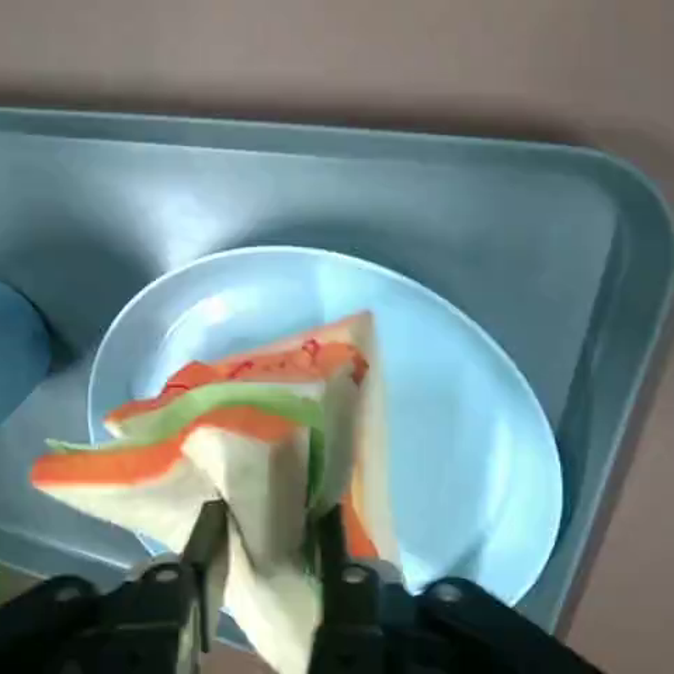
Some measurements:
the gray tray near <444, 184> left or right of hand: right
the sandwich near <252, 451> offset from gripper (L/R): left: 0.4 centimeters
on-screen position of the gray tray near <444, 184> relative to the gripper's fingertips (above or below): above
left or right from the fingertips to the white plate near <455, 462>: right
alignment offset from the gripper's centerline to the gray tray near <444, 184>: right: 5.2 centimeters, then up: 10.0 centimeters
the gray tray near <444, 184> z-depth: 16.7 centimeters
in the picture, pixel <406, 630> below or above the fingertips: below
